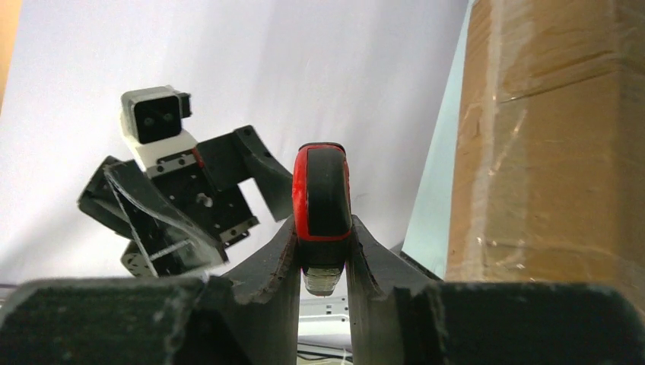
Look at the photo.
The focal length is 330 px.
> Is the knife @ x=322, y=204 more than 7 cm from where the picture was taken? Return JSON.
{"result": true}
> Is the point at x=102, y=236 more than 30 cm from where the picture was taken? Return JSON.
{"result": true}
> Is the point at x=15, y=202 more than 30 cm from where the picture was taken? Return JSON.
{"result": true}
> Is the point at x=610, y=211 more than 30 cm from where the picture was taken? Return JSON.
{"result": false}
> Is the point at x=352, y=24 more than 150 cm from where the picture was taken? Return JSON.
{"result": false}
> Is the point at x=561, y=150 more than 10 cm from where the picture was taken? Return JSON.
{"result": true}
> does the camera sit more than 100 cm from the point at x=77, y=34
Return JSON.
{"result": false}
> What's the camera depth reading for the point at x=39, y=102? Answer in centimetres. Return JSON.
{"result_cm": 69.0}
